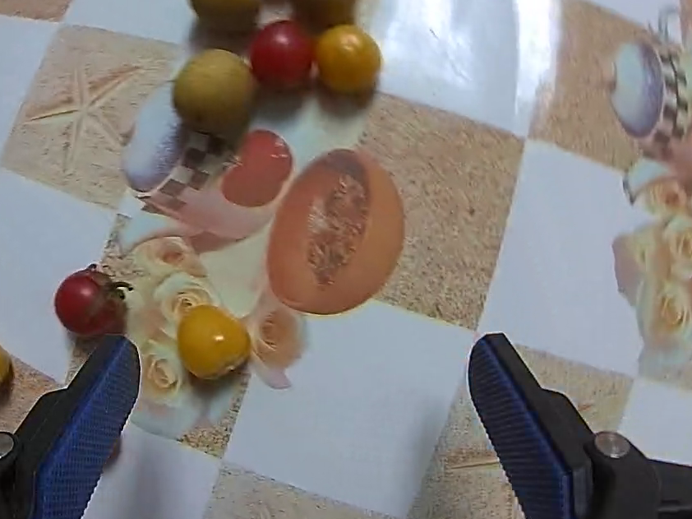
In the photo, compared with the small round yellow tomato at pixel column 212, row 336, is the red cherry tomato at pixel column 280, row 47 down or up?
(A) down (B) up
Answer: (B) up
Is the red cherry tomato at pixel column 280, row 47 narrower than 50 millimetres or not?
(A) No (B) Yes
Answer: (B) Yes
